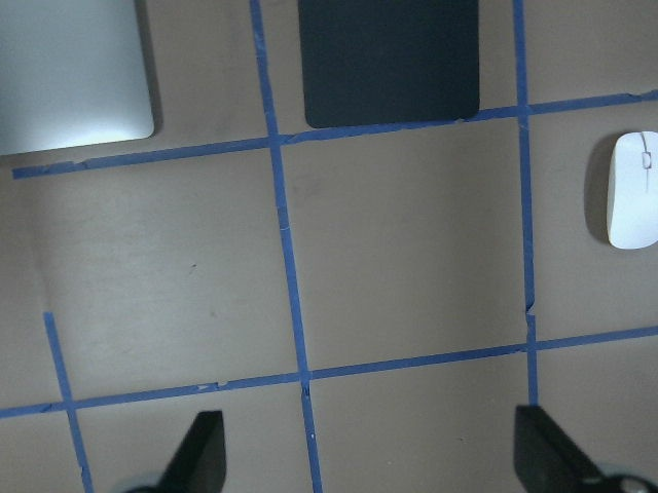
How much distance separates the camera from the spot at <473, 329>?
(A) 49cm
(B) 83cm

(A) 49cm

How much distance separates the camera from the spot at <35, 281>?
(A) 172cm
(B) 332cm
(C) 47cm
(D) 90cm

(C) 47cm

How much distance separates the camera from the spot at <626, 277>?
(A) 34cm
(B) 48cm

(B) 48cm

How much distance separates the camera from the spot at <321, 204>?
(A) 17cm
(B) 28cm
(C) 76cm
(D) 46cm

(D) 46cm

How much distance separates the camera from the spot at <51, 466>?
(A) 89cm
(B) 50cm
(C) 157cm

(B) 50cm

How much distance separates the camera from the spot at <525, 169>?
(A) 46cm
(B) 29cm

(A) 46cm

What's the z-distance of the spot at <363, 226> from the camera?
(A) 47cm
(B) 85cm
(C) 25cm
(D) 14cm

(A) 47cm

